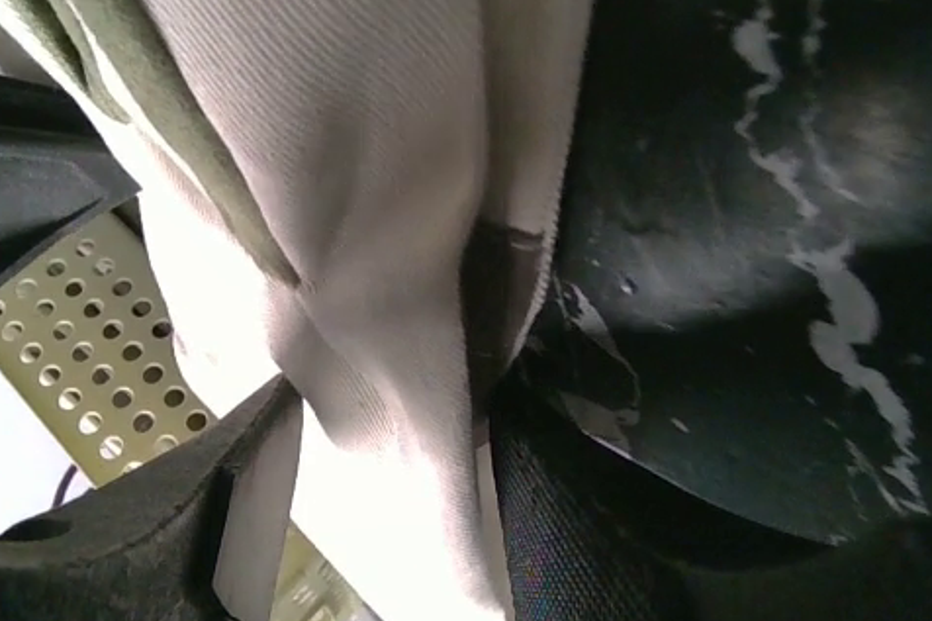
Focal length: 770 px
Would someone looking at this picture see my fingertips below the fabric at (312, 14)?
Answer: yes
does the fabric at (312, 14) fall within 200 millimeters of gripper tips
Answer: yes
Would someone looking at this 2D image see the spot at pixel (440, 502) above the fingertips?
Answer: no
